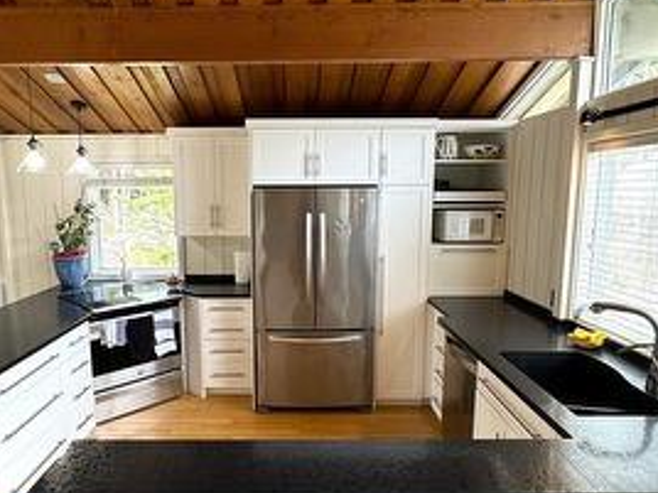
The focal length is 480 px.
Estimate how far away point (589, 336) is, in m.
2.467
